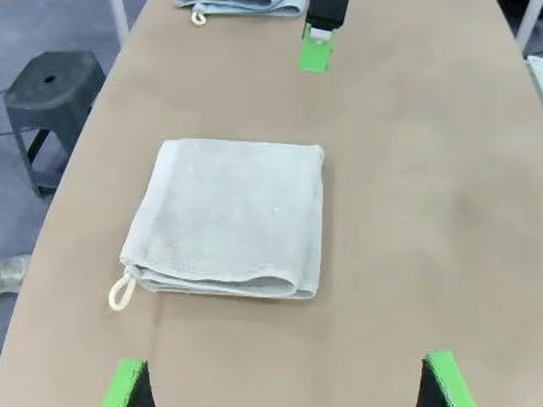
the grey stool at (54,87) to the point at (311,62) straight line (inches): 46.2
the table at (394,160) depth estimate (inches): 20.9
the grey stool at (54,87) camera range (inches): 52.0
the point at (6,206) distance from viewpoint (inches): 63.1
